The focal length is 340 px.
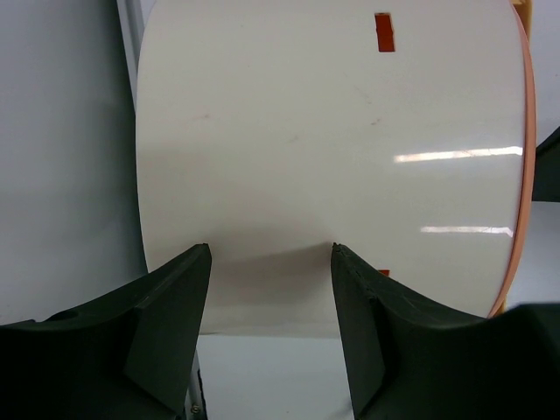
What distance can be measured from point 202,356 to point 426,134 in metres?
0.38

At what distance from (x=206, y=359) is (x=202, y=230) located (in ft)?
1.06

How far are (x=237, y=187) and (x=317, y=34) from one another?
74 mm

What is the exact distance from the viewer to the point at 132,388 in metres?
0.08

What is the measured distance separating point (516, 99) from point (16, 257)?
354 millimetres

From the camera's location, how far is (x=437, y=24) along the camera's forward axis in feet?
0.48

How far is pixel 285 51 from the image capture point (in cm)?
14.4

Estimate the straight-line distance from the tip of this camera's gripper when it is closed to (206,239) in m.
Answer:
0.03

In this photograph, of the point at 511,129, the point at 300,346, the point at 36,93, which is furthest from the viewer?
the point at 300,346

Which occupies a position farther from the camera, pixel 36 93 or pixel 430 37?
pixel 36 93

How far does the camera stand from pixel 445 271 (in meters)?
0.15

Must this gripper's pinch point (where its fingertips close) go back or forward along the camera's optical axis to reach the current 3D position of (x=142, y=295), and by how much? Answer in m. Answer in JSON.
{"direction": "back", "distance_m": 0.059}

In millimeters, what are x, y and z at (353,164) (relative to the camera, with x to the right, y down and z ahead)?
(29, -19, 141)

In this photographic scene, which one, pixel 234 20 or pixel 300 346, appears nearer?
pixel 234 20

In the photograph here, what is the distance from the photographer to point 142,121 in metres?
0.14

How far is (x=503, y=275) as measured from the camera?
0.494 feet

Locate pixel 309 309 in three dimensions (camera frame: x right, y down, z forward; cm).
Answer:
(1.2, 4.7, 16.2)

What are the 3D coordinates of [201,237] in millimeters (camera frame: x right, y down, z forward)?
(-35, 12, 148)

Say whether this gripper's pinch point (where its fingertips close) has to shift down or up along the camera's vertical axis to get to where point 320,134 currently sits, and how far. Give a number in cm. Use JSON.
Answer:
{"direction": "up", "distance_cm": 5.0}

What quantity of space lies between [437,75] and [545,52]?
0.34 meters

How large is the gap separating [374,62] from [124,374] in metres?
0.14

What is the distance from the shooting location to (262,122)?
0.463 ft

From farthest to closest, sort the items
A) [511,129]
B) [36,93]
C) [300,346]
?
[300,346], [36,93], [511,129]

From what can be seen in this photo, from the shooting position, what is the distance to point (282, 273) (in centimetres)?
15.3

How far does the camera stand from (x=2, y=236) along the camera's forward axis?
267 mm

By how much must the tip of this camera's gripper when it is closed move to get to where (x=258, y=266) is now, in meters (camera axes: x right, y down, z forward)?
(-0.004, 0.006, 0.003)

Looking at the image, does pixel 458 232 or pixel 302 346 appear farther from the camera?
pixel 302 346
